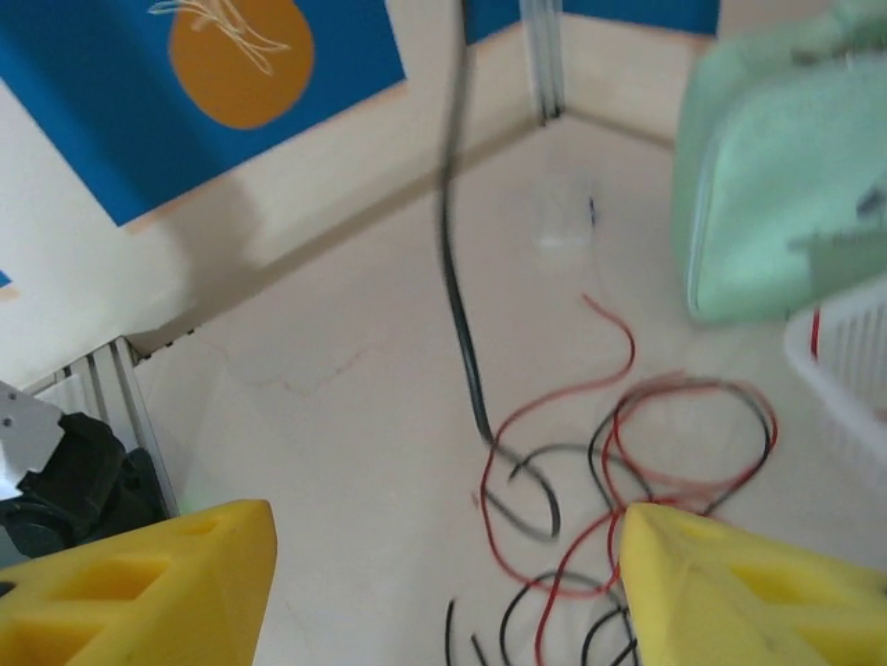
Q: After giving the photo a quarter turn to the left, is the gripper above or below the green pouch at (780, 197)?
A: below
Q: To move the white basket at (836, 343) closer to the middle of the picture, which way would it have to go, right or left?
A: left
